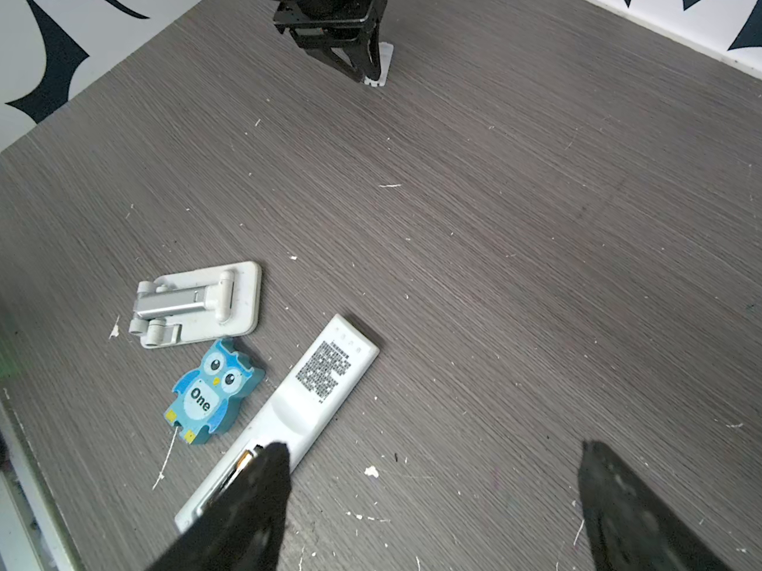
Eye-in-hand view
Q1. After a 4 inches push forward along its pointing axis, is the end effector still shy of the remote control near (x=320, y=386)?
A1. yes

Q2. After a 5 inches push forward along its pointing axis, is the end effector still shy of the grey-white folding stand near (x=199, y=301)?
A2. yes

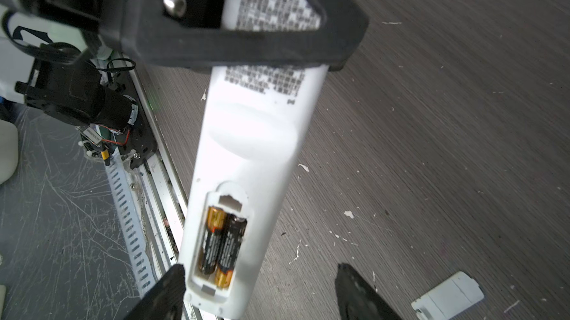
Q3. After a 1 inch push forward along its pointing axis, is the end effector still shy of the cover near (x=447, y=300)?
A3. yes

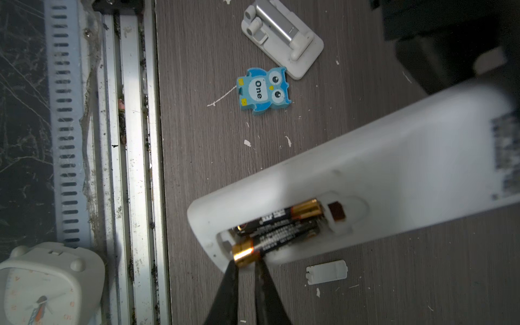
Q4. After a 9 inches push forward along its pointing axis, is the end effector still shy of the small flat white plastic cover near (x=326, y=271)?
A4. no

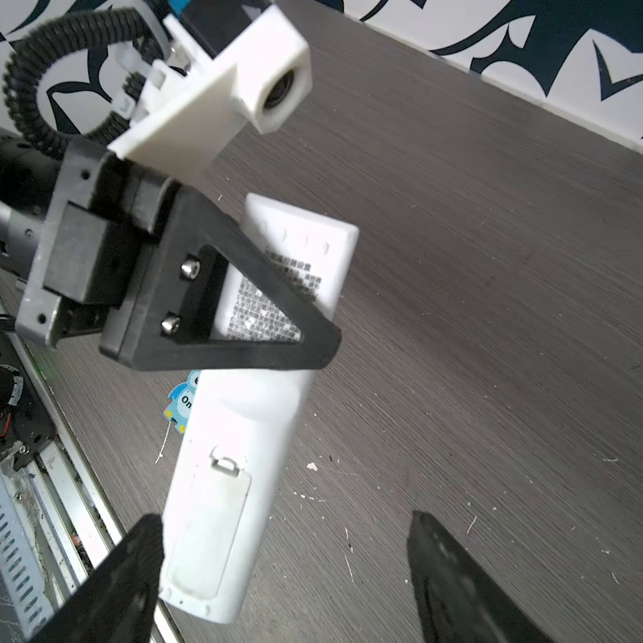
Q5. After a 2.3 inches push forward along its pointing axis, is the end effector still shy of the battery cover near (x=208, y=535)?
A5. no

